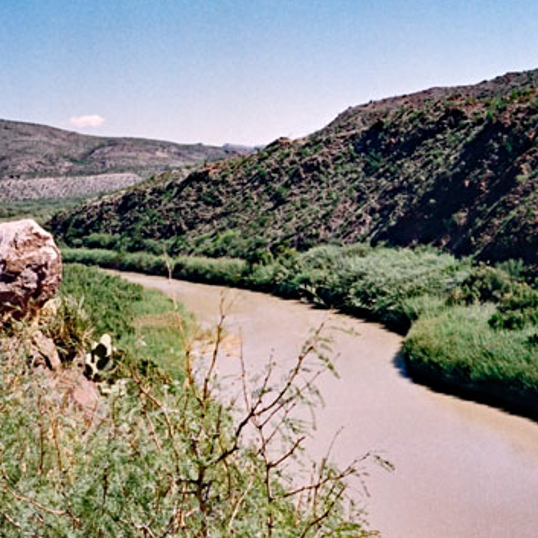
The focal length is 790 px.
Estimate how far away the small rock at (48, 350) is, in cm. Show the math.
Opposite edges: (36, 330), (58, 370)
True size ≈ 43.1 cm
Size in the image = sqrt((58 - 36)^2 + (370 - 330)^2) = 46 px
Depth = focal length * true size / size in the image = 790 * 43.1 / 46 = 740.2 cm
